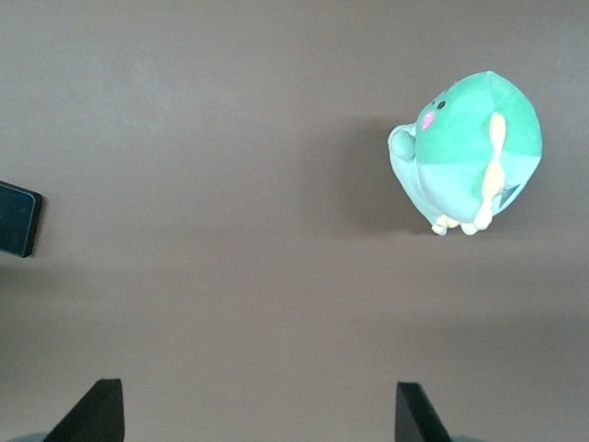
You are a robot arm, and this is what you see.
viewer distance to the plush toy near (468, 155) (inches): 14.7
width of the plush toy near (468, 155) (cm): 10.9
